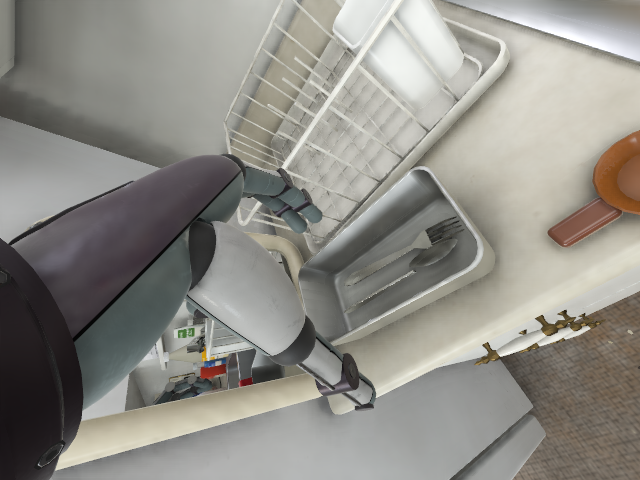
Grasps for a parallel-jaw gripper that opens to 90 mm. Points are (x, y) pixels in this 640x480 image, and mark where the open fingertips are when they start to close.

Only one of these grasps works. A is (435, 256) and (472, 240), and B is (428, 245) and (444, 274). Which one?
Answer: B

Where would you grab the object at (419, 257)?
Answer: [[428, 242], [454, 271]]

